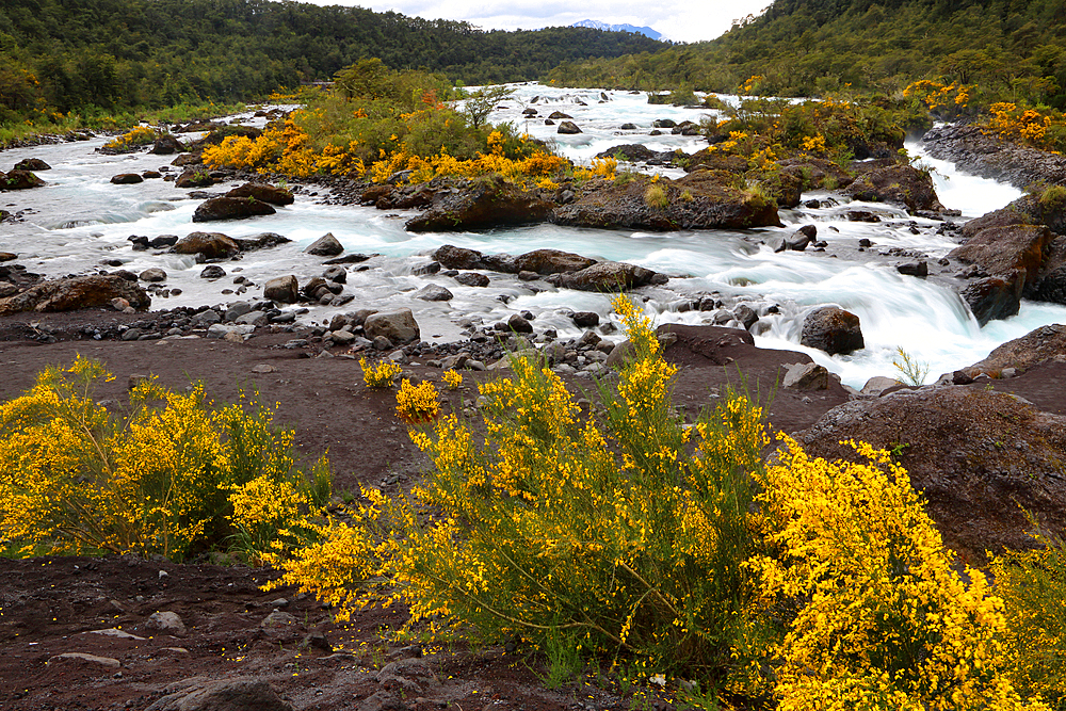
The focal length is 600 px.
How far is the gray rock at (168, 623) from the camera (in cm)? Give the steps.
Opposite edges: (148, 619), (186, 629)
True span ≈ 19.8 cm
Apparent span = √((186 − 148)² + (629 − 619)²) = 39 px
Distance from the camera = focal length × true span / apparent span = 600 × 19.8 / 39 = 304.6 cm
